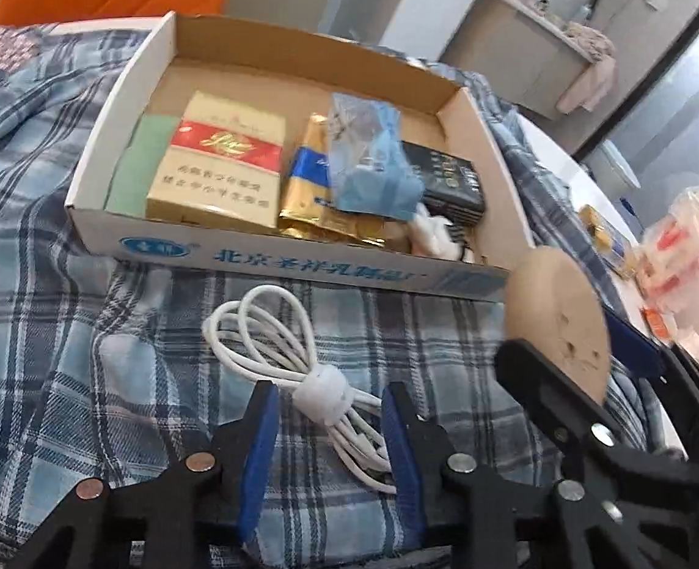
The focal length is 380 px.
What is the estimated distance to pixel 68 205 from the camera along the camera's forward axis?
4.40 inches

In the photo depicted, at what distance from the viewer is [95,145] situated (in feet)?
0.420

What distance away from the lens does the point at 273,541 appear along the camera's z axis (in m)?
0.117

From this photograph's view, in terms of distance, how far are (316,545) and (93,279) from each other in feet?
0.473

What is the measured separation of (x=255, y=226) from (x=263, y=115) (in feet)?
0.265

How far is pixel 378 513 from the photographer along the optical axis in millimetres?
137

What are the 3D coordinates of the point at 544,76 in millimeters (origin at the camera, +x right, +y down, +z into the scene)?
(836, -879, 1257)

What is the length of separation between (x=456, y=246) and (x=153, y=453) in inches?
6.94

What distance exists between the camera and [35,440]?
0.295 ft

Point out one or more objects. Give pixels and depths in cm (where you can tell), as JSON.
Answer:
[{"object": "cardboard box", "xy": [302, 266], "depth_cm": 16.7}, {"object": "coiled white cable", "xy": [291, 369]}, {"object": "green pack", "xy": [139, 168], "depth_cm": 16.7}, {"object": "blue tissue pack", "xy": [370, 161], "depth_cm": 16.5}, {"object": "gold pouch", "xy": [316, 191], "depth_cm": 18.5}, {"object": "black pack", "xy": [450, 180], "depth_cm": 23.2}]

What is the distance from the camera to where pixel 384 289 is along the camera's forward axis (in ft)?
0.656

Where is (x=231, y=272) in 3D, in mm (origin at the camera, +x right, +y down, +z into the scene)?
(-55, -6, 169)

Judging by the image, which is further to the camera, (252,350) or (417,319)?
(417,319)

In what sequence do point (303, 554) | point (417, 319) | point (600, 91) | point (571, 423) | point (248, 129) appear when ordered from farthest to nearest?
point (600, 91) > point (417, 319) > point (248, 129) > point (303, 554) > point (571, 423)

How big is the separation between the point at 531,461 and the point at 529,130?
0.408 m

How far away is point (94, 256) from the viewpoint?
135 millimetres

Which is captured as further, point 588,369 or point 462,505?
point 588,369

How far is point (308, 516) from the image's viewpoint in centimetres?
12.7
